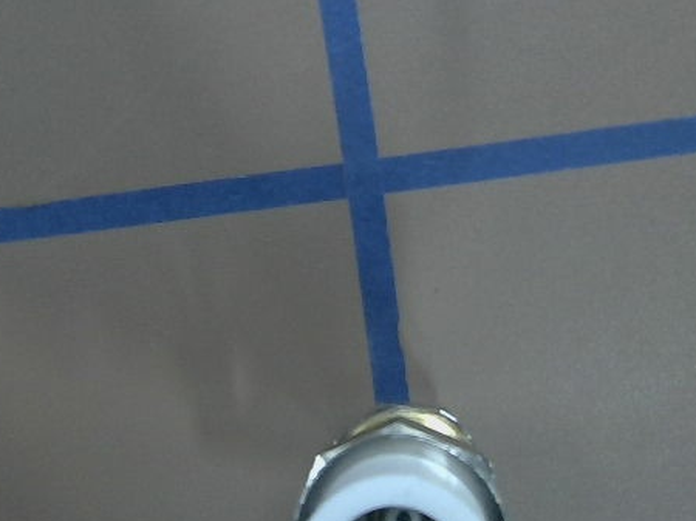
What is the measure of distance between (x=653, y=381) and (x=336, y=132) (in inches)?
4.50

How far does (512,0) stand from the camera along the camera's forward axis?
0.620ft

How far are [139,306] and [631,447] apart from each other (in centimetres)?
14.7

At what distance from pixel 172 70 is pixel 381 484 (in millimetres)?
123

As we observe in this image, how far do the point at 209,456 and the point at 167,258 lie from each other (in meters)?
0.060

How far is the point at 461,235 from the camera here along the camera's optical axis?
201 mm

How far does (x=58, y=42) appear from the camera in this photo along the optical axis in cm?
19.6

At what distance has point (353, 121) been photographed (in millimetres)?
197

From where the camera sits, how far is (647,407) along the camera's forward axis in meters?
0.207

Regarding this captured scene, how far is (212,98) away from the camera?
0.197m

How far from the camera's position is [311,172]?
0.200 m

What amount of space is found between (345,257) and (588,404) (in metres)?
0.081

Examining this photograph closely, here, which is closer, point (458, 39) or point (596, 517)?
point (458, 39)

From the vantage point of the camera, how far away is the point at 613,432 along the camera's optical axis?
8.24 inches

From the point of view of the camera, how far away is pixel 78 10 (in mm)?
194

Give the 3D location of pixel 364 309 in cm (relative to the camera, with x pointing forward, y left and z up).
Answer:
(20.6, -0.5, -1.4)

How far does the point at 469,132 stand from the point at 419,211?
0.084ft

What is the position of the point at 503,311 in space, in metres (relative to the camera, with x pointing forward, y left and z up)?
(0.204, -0.044, -0.014)

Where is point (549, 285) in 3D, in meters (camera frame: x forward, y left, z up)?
(0.202, -0.057, -0.007)
